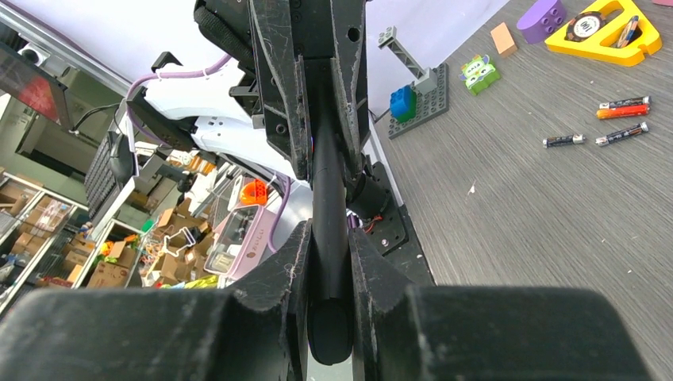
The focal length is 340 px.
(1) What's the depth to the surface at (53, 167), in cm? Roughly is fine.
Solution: Its depth is about 376 cm.
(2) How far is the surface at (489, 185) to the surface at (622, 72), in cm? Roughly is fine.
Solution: The distance is about 19 cm.
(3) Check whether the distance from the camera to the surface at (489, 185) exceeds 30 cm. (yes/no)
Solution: yes
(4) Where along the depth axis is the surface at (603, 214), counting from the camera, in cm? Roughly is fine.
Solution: Roughly 33 cm.
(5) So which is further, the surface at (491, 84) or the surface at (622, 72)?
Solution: The farther one is the surface at (491, 84).
